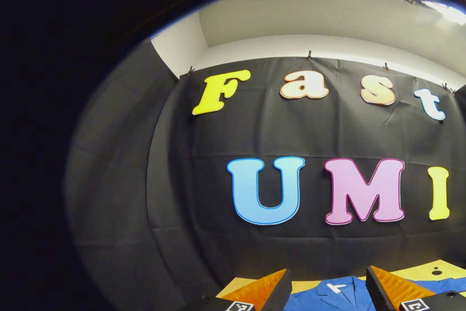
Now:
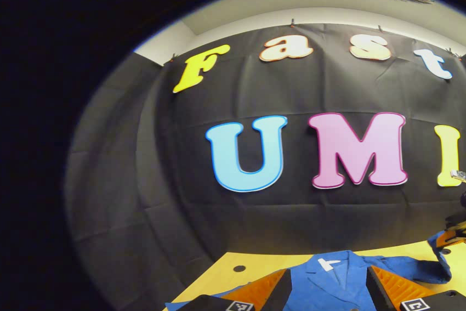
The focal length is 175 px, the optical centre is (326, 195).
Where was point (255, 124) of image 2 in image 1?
[276, 163]
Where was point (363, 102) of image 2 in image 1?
[370, 148]
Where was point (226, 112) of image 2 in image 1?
[248, 147]
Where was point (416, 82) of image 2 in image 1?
[415, 126]
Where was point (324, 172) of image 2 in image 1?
[336, 211]
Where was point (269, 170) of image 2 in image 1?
[287, 207]
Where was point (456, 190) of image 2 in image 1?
[444, 222]
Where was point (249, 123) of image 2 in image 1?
[270, 161]
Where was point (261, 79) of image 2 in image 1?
[281, 117]
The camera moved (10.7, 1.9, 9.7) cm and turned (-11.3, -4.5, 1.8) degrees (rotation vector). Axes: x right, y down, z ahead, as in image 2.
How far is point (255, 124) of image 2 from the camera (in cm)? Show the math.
Same point in image 1: (276, 163)
Lens distortion: too large to triangulate
Depth by eye ≈ 57.6 cm
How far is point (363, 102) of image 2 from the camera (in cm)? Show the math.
Same point in image 1: (370, 148)
Lens distortion: too large to triangulate
Depth by eye ≈ 59.4 cm
